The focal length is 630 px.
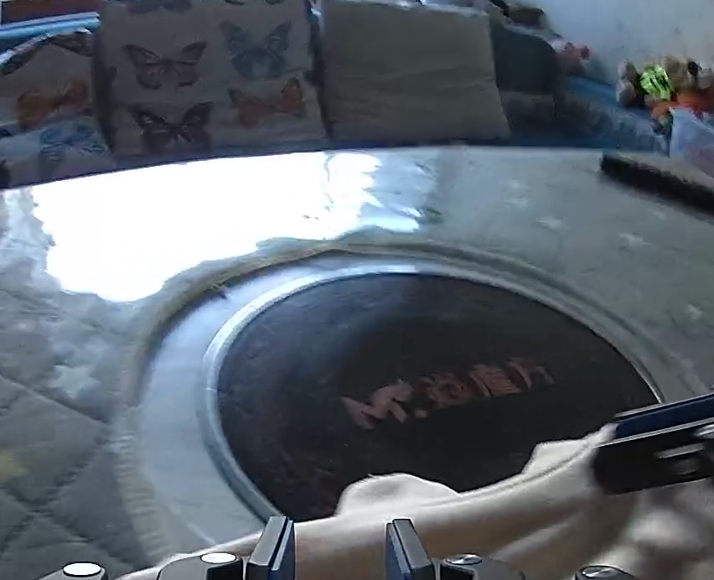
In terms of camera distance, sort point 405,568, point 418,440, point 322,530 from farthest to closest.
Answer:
point 418,440 → point 322,530 → point 405,568

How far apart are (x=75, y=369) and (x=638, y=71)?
2.25 meters

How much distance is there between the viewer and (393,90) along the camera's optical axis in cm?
184.5

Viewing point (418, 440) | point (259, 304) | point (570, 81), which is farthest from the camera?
point (570, 81)

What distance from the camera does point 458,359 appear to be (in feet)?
1.05

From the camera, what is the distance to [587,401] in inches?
11.77

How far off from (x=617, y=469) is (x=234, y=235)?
0.30m

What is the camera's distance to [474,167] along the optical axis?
23.90 inches

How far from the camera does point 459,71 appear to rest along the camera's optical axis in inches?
75.67

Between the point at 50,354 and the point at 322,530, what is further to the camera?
the point at 50,354

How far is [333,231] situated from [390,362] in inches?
5.96

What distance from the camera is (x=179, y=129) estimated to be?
1.61 metres

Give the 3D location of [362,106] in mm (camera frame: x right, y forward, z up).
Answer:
(18, 1829, 555)

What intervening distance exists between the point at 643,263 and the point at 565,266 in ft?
0.27

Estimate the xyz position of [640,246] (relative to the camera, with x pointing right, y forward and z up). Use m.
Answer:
(0.236, 0.484, 0.042)

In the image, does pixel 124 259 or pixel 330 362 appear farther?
pixel 124 259

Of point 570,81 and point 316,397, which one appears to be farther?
point 570,81

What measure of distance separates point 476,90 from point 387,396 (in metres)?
1.84

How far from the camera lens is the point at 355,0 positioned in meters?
1.78

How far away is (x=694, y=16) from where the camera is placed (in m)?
1.75

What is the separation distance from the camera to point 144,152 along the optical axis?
5.192 feet

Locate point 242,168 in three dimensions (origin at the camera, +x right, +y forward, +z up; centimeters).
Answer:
(-9.9, 53.7, 10.8)

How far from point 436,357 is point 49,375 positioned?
19.5cm
